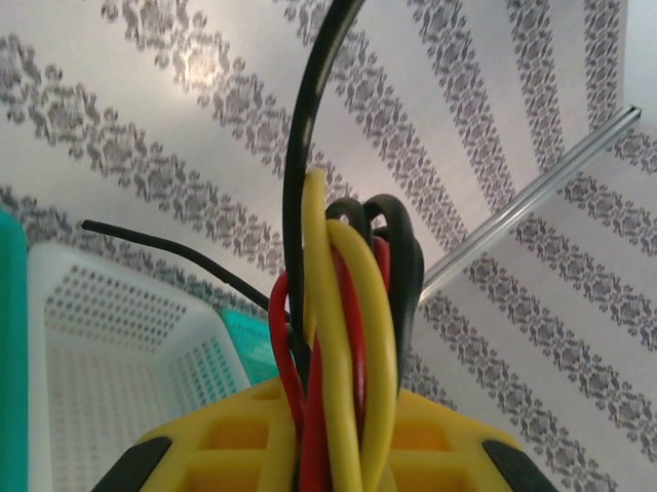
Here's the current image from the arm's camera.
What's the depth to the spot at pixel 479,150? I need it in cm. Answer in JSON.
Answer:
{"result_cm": 74.8}
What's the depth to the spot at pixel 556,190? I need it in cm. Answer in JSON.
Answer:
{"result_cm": 89.0}
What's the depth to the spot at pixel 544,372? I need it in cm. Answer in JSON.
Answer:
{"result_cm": 77.0}
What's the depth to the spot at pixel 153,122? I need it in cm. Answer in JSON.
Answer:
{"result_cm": 44.5}
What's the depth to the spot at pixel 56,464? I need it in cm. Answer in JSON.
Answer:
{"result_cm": 35.5}
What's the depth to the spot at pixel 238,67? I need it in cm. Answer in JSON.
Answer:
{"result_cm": 45.0}
